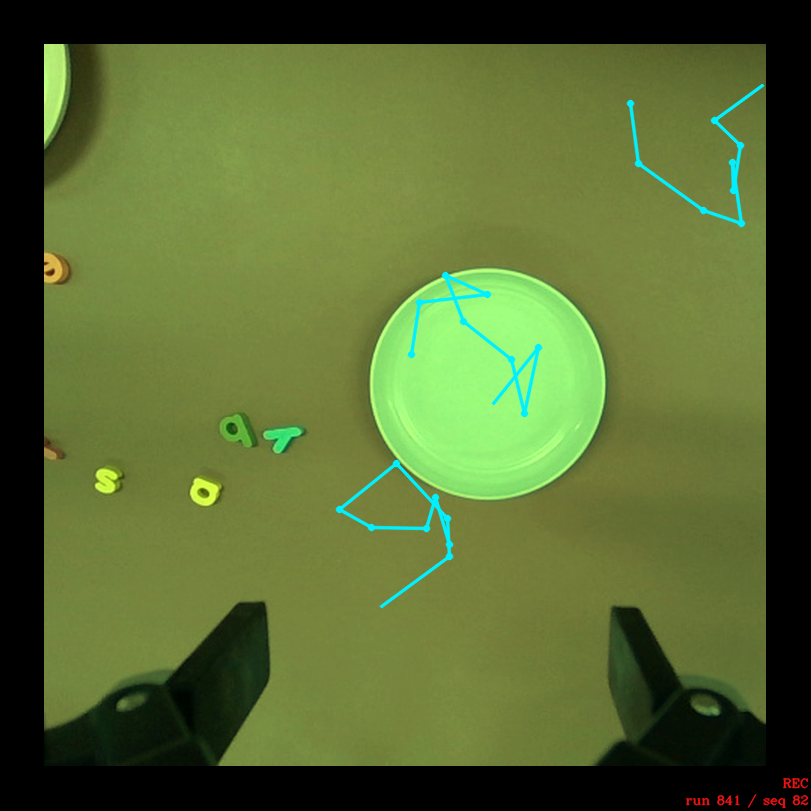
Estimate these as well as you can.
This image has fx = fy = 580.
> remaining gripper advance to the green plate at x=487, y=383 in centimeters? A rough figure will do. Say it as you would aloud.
thirty-five centimetres
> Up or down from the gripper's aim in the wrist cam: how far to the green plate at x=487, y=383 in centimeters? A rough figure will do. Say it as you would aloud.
up by four centimetres
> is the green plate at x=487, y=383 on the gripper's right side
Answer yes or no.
yes
